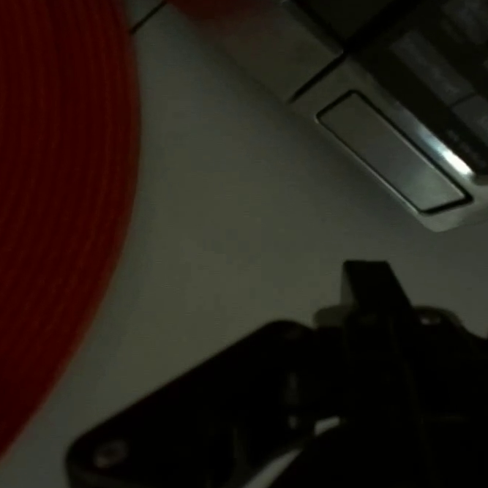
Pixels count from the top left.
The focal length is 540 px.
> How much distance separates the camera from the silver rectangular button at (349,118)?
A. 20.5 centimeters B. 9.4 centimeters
A. 20.5 centimeters
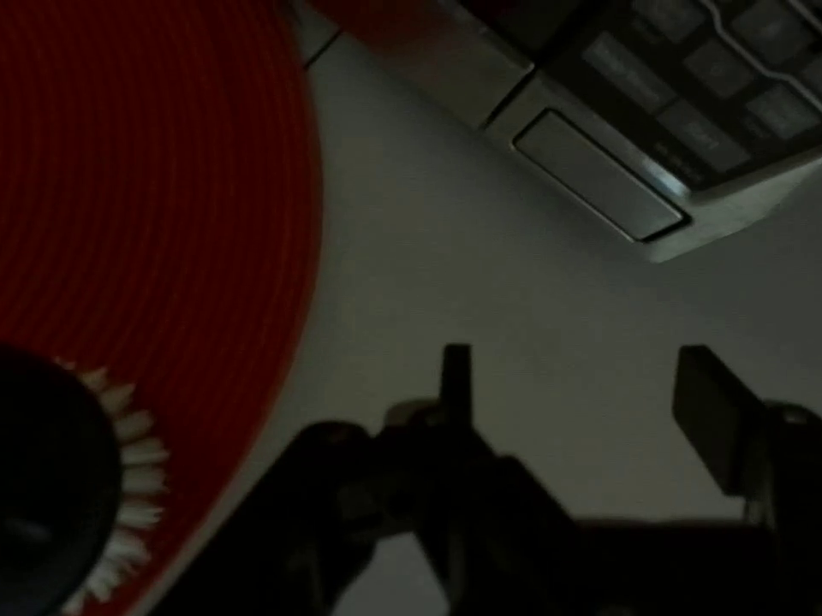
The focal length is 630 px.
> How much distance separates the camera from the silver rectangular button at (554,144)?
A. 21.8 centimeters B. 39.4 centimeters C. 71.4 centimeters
A. 21.8 centimeters
